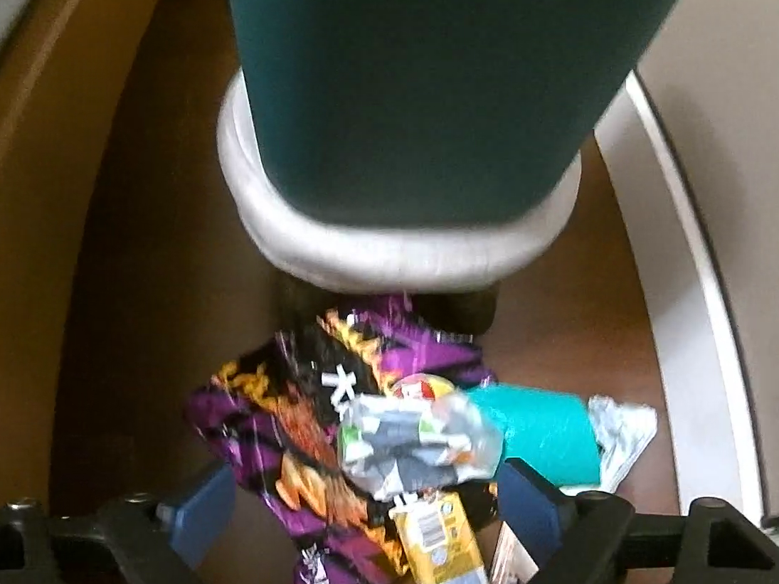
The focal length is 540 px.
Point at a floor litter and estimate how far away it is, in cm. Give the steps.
Location: (373, 436)
Endpoints: (340, 450), (504, 443)
Size in the image = √((504 − 340)² + (450 − 443)²) = 164 px
True size ≈ 11.2 cm
Distance from the camera = focal length × true size ÷ size in the image = 540 × 11.2 ÷ 164 = 36.9 cm
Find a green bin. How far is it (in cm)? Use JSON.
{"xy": [444, 30], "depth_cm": 17.7}
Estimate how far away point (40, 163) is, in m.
0.262
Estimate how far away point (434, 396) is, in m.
0.376
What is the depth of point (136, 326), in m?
0.427
